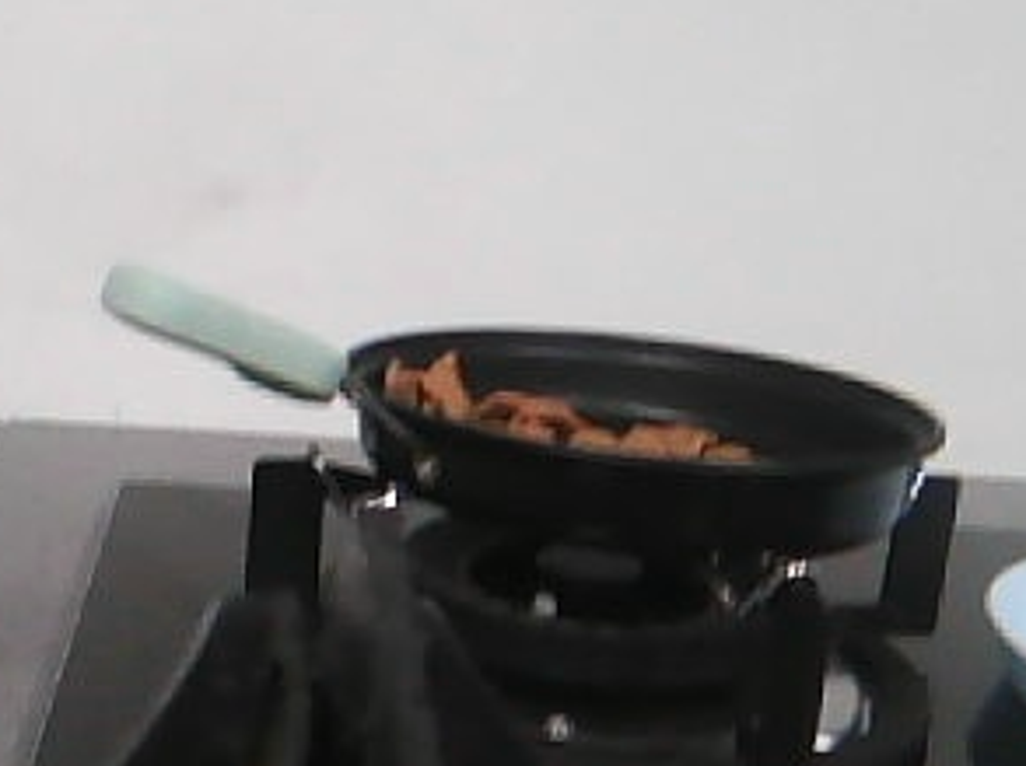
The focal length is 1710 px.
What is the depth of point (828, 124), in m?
0.735
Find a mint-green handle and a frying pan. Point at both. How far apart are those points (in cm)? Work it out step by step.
Mint-green handle: pixel (281, 355), depth ≈ 40.8 cm
Frying pan: pixel (849, 466), depth ≈ 40.8 cm
Gap in the image plane ≈ 13.7 cm
Depth gap = 40.8 - 40.8 = 0.0 cm
Distance = √(gap in the image plane² + depth gap²) = √(13.7² + 0.0²) = 13.7 cm
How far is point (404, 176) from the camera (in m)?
0.734
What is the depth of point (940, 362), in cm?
76.3
